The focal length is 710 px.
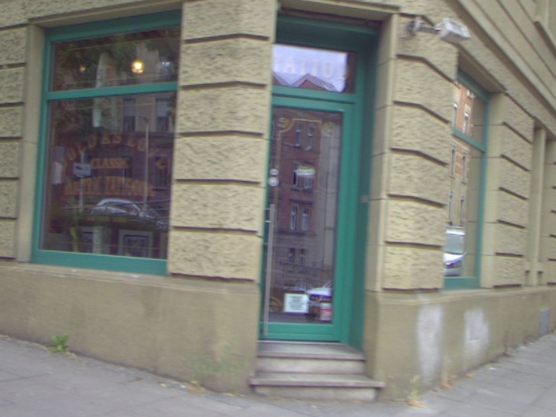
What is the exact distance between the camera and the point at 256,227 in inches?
227

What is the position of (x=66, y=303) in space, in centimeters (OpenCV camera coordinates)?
(-195, 84, 652)

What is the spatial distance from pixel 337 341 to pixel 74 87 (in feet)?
12.2

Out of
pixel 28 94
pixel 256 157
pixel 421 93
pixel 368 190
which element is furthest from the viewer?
pixel 28 94

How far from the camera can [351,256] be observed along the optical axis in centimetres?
660

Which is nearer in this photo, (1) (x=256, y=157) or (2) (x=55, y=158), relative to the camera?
(1) (x=256, y=157)

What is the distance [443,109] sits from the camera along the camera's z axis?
21.6 ft

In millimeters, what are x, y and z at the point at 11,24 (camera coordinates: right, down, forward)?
(-2667, -1774, 7204)

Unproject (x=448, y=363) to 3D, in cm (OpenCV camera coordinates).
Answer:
(164, 143, 682)

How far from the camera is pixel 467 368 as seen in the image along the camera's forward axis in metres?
7.45

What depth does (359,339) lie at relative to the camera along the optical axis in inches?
253

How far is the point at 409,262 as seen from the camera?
6.04m

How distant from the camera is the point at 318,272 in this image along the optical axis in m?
8.57

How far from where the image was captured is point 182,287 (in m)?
5.88

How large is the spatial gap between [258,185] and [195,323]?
46.6 inches

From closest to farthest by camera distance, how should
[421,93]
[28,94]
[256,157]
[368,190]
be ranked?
[256,157], [421,93], [368,190], [28,94]

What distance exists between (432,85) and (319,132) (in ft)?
14.8

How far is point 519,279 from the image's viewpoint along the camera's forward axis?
31.4 ft

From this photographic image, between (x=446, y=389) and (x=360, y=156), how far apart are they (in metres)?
2.23

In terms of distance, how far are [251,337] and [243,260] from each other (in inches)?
23.3

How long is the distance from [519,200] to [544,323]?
8.49 ft

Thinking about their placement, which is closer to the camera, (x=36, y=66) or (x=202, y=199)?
(x=202, y=199)

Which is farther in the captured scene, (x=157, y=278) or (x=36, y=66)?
(x=36, y=66)
